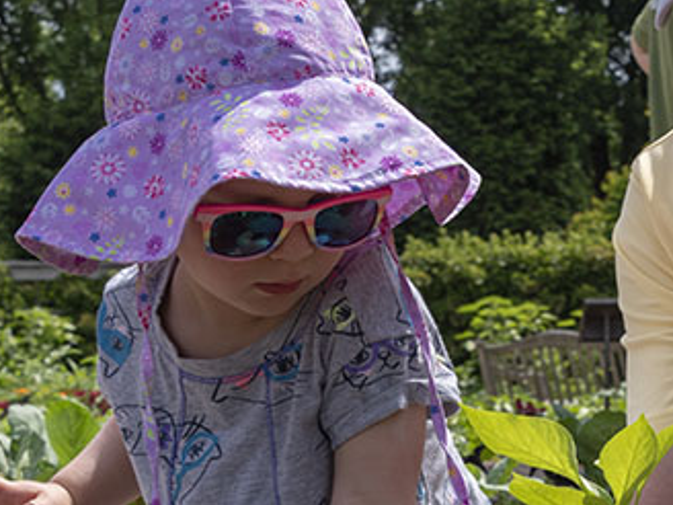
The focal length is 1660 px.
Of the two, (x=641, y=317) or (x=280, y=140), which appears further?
(x=641, y=317)

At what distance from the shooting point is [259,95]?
182 centimetres

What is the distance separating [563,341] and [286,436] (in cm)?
673

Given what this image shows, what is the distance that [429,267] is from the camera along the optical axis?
18.1 m

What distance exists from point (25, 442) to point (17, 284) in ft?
56.9

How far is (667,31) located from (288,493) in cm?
175

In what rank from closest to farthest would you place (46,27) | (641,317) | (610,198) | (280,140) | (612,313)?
(280,140) → (641,317) → (612,313) → (610,198) → (46,27)

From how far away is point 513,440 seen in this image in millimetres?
1365

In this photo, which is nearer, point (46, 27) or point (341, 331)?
point (341, 331)

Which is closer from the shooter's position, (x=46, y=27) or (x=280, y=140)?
(x=280, y=140)

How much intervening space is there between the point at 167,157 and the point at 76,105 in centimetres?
2833

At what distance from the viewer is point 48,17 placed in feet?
116

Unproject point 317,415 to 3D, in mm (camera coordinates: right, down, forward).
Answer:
(-23, 192, 1962)

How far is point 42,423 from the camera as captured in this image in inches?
160

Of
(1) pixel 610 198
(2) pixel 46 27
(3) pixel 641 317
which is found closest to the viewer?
(3) pixel 641 317

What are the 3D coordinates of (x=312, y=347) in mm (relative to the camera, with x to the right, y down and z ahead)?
(-27, 112, 1956)

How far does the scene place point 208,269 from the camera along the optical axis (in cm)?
185

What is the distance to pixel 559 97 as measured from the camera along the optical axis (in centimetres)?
2800

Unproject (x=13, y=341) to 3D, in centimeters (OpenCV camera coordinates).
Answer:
(-244, 69, 1297)

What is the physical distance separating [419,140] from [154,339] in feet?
1.49

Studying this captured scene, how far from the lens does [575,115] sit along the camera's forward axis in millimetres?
28076

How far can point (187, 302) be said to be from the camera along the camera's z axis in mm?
2072

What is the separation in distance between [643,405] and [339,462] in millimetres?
382
